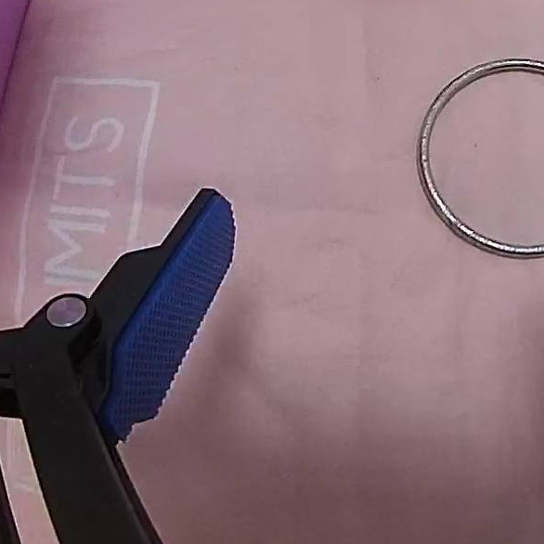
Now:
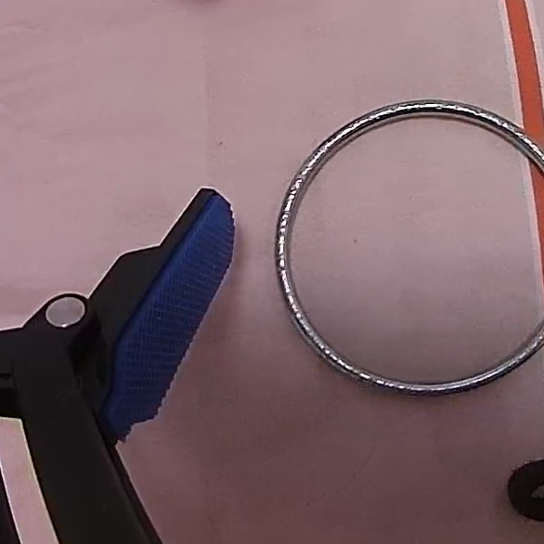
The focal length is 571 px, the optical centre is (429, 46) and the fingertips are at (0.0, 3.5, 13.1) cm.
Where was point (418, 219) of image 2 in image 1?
[517, 134]
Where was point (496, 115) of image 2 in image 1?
out of view
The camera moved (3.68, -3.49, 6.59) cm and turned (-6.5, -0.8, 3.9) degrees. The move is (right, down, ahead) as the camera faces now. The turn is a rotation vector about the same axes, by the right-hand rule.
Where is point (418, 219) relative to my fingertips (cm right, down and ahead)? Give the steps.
In image 1: (517, 134)
Lens distortion: small
Corrected for the turn = (517, 134) rotated by (6.5, 0.8, -3.9) degrees = (528, 62)
Parallax in y = 62 - 219 = -157 px
Pixels from centre = 62 - 46 = 16 px
Depth = (focal length * move down - pixels from centre * move ahead) / parallax = (571 * (-3.49) - 16 * 6.59) / (-157) = (-1992.79 - 105.44) / (-157) = -2098.23 / (-157) = 13.4 cm
Right of the camera = (x - centre x) * depth / focal length = (418 - 429) * 13.4 / 571 = -0.3 cm
Down from the camera = (y - centre y) * depth / focal length = (219 - 46) * 13.4 / 571 = 4.1 cm
From the fingertips = (right, down, depth) - fingertips = (-0.3, 4.1, 13.4) - (0.0, 3.5, 13.1) = (-0.3, 0.6, 0.3) cm
Between the fingers? yes
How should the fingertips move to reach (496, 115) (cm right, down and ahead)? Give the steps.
In image 1: out of view, so can't triangulate
Estimated depth ~ 14.0 cm
Right of the camera = (x - centre x) * depth / focal length = (496 - 429) * 14.0 / 571 = 1.6 cm
Down from the camera = (y - centre y) * depth / focal length = (115 - 46) * 14.0 / 571 = 1.7 cm
From the fingertips = (right, down, depth) - fingertips = (1.6, 1.7, 14.0) - (0.0, 3.5, 13.1) = (1.6, -1.8, 0.9) cm
Between the fingers? maybe
